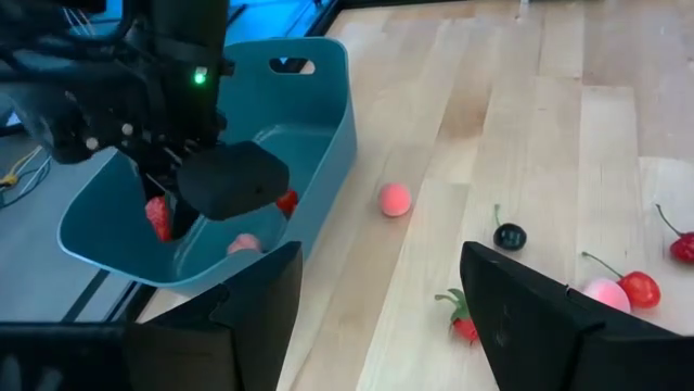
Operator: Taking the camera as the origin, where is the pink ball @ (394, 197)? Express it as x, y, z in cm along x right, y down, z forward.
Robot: (4.3, -0.2, 34.0)
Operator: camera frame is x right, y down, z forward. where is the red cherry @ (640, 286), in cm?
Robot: (20.2, 6.1, 24.2)
